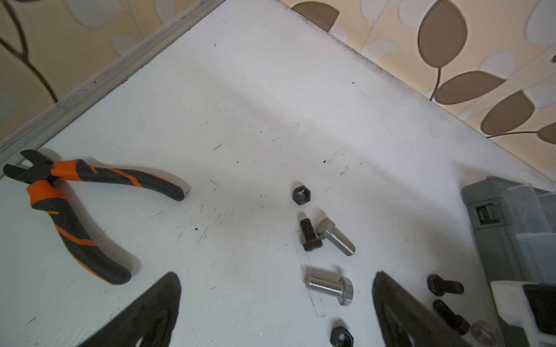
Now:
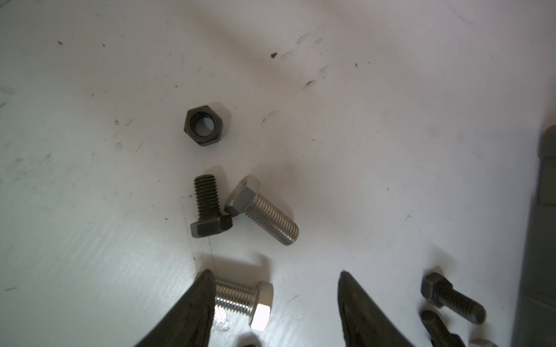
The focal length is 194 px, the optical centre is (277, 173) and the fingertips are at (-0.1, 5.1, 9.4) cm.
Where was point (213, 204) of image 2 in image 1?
[312, 232]
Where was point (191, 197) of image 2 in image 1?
[297, 232]
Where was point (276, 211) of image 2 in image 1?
[343, 235]
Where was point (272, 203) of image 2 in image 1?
[340, 231]
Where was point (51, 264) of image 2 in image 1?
[233, 272]
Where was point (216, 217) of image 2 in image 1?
[314, 238]
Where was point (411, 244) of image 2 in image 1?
[413, 256]
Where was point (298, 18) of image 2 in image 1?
[332, 145]
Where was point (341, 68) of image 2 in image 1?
[355, 165]
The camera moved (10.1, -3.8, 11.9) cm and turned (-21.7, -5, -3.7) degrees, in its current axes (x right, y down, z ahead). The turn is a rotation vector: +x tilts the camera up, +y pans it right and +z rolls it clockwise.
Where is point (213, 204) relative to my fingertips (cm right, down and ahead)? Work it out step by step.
Same point in image 1: (312, 232)
Lens distortion: small
Without the rotation = (312, 232) rotated by (21.7, 5, 3.7) degrees = (327, 160)
Disparity in x = 327 − 213 = 114 px
Pixels from centre = 327 − 277 = 50 px
Depth = (focal length × move right − pixels from centre × move ahead) / disparity = (194 × 10.1 − 50 × 11.9) / 114 = (1959.4 − 595) / 114 = 1364.4 / 114 = 12.0 cm
Right of the camera = (x − centre x) × depth / focal length = (213 − 277) × 12.0 / 194 = -4.0 cm
Down from the camera = (y − centre y) × depth / focal length = (204 − 173) × 12.0 / 194 = 1.9 cm
Offset = (right, down, depth) − fingertips = (-4.0, 1.9, 12.0) − (-0.1, 5.1, 9.4) = (-3.9, -3.2, 2.6) cm
Would closing now pinch that exact spot? no
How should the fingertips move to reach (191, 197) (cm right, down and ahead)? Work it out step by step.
Same point in image 1: (297, 232)
Lens distortion: small
Without the rotation = (297, 232) rotated by (21.7, 5, 3.7) degrees = (312, 159)
Disparity in x = 312 − 191 = 121 px
Pixels from centre = 312 − 277 = 35 px
Depth = (focal length × move right − pixels from centre × move ahead) / disparity = (194 × 10.1 − 35 × 11.9) / 121 = (1959.4 − 416.5) / 121 = 1542.9 / 121 = 12.8 cm
Right of the camera = (x − centre x) × depth / focal length = (191 − 277) × 12.8 / 194 = -5.7 cm
Down from the camera = (y − centre y) × depth / focal length = (197 − 173) × 12.8 / 194 = 1.6 cm
Offset = (right, down, depth) − fingertips = (-5.7, 1.6, 12.8) − (-0.1, 5.1, 9.4) = (-5.6, -3.5, 3.4) cm
Would closing now pinch that exact spot? no
